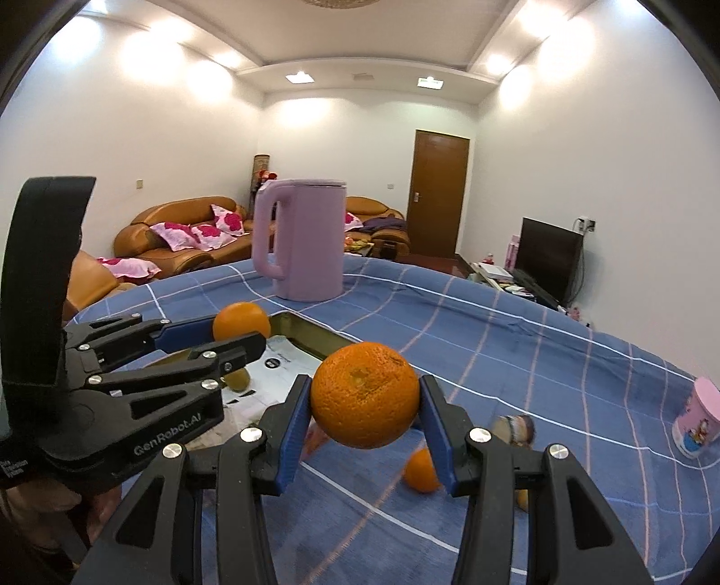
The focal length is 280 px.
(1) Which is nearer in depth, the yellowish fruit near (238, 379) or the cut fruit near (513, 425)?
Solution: the cut fruit
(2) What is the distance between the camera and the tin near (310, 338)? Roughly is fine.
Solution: 332 millimetres
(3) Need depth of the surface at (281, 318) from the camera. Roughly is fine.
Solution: 336 millimetres
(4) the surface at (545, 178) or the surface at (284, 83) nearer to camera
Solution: the surface at (545, 178)
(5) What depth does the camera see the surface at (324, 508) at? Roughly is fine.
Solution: 157 millimetres
